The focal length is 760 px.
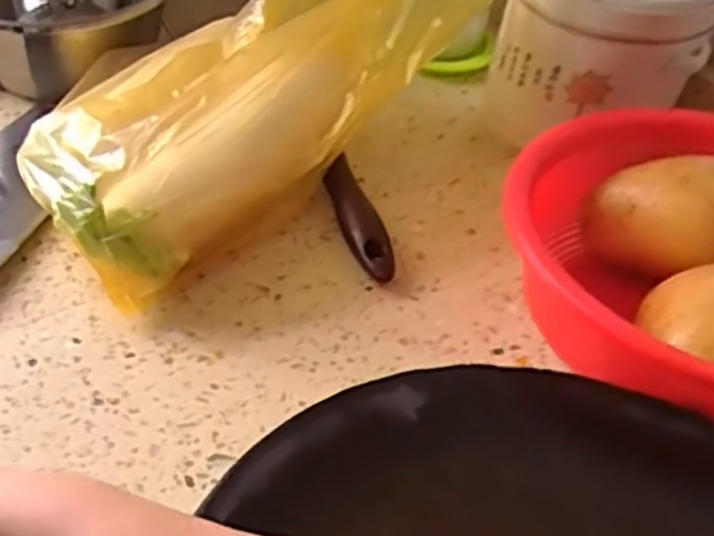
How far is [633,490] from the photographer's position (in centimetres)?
37.4

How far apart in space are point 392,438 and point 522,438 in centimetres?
6.2

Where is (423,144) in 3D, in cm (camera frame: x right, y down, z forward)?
(4.6, -9.5, 63.2)

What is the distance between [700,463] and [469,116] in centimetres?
35.7

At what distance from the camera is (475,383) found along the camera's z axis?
0.406m

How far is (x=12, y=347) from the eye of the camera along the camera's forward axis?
42.5cm

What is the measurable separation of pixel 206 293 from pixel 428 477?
195 mm

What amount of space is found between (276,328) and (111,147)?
148 millimetres

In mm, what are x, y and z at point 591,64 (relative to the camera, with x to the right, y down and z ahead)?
(147, -132, 558)

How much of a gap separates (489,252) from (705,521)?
22.5 centimetres

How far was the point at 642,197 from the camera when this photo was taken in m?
0.505

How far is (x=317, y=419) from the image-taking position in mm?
375

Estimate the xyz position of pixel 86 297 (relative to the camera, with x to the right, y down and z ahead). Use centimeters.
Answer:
(-17.2, 1.8, 46.2)

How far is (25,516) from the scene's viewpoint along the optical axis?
21.8 cm

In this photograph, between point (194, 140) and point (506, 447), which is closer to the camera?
point (506, 447)

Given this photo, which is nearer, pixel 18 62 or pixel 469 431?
pixel 469 431

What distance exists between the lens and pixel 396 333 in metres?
0.480

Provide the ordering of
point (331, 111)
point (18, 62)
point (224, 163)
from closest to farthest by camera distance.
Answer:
point (224, 163) → point (331, 111) → point (18, 62)

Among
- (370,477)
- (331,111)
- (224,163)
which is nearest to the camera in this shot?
(370,477)

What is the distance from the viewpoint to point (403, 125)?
0.642 meters

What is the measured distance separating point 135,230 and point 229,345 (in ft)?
0.291

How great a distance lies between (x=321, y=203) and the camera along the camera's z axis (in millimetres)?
553
